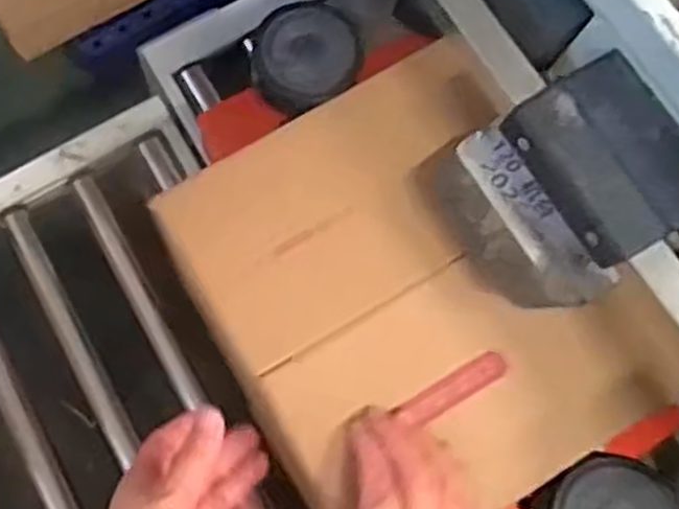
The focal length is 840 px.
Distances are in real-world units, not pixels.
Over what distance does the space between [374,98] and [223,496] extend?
267mm

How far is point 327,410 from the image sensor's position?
0.501 metres

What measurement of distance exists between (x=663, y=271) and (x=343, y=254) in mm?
172

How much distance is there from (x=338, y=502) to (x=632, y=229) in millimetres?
216

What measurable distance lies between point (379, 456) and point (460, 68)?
24.7 cm

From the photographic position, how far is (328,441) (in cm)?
49.9

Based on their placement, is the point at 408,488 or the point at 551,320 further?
the point at 551,320

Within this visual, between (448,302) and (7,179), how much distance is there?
1.584ft

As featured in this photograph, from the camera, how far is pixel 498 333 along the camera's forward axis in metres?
0.518

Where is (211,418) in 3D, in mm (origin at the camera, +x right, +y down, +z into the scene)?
(-73, 91, 479)

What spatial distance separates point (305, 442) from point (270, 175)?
16.2 cm

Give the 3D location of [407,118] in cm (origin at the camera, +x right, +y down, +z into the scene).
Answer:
(4.3, -8.9, 54.8)

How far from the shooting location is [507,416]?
0.516 metres

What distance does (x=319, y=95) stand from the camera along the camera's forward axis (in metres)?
0.564

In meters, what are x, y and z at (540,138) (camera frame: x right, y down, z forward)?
(0.105, -0.062, 0.459)

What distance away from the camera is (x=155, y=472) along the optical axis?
47.5cm

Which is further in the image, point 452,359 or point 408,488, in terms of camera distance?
point 452,359

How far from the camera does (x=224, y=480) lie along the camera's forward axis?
524 mm

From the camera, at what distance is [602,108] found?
0.459m

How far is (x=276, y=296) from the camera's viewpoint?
0.508 meters
